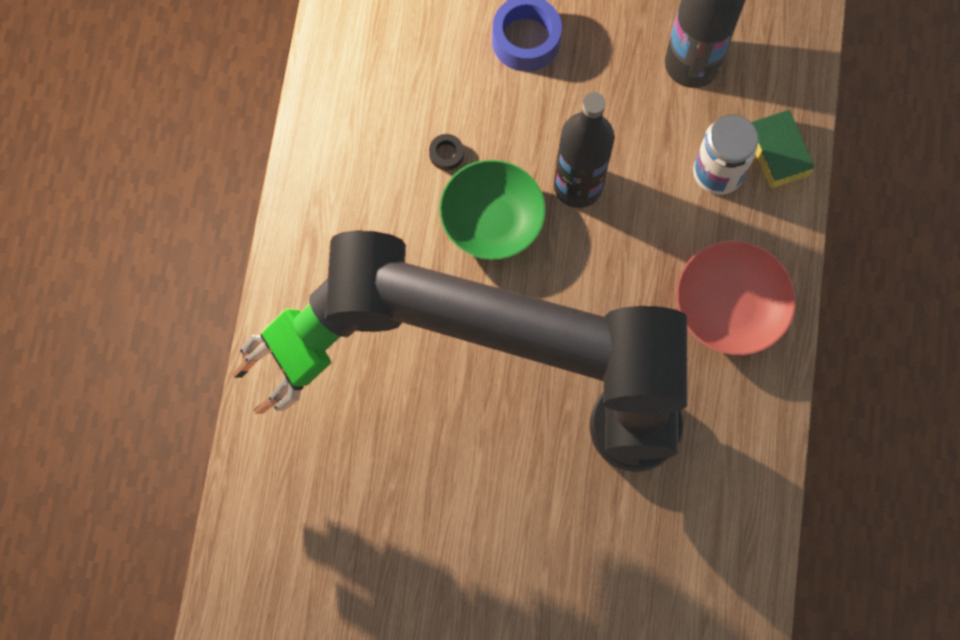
Say whether the bowl @ (492, 209) is located less than 5m from the camera that shot this.
Yes
What depth would a depth sensor at the camera report for the sponge @ (782, 149)? Answer in m. Round it.
2.3
Distance of the surface at (439, 94) from the lens? Answer in m. Round it.
2.3
Which one is closer to the lens, the surface at (300, 333) or the surface at (811, 631), in this image?
surface at (300, 333)
In three-dimensional space, how far apart are the bowl @ (492, 209) and the sponge @ (782, 149)? Answer in m. Round it.
0.4
In this image, is the surface at (784, 119) over 4.3m away from the camera?
No
How far are the surface at (439, 94) and the surface at (693, 23) from each other? Answer in m. Round it.
0.4
